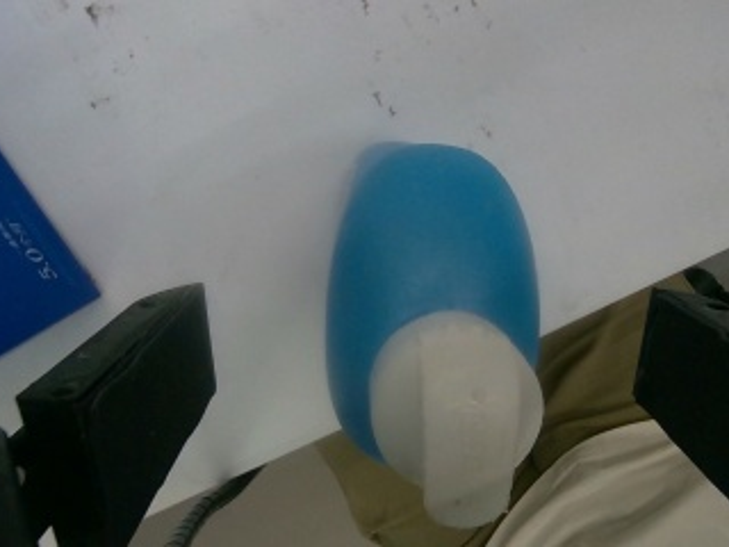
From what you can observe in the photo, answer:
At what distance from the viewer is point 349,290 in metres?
0.112

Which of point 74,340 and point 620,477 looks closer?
point 74,340

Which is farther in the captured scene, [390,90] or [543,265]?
[543,265]

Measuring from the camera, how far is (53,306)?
0.237 metres

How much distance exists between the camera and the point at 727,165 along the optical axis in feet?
0.887

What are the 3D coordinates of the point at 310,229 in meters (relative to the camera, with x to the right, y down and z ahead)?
(-0.029, -0.024, 0.271)

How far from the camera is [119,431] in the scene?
0.225 feet

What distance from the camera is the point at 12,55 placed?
0.244 meters

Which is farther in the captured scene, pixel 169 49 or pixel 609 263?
pixel 609 263

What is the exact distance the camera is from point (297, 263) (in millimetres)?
275

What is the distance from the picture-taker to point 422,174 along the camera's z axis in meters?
0.115

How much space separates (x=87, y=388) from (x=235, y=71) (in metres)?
0.221

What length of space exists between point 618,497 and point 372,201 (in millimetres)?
352

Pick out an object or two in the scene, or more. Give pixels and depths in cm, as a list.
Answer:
- whitish cap (456, 411): 8.3 cm
- bottle (433, 297): 10.3 cm

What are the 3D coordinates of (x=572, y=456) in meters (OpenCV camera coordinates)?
(0.164, 0.145, 0.385)

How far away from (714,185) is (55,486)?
0.325 meters

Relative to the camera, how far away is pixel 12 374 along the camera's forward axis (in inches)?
11.21

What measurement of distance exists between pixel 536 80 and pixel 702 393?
0.217m
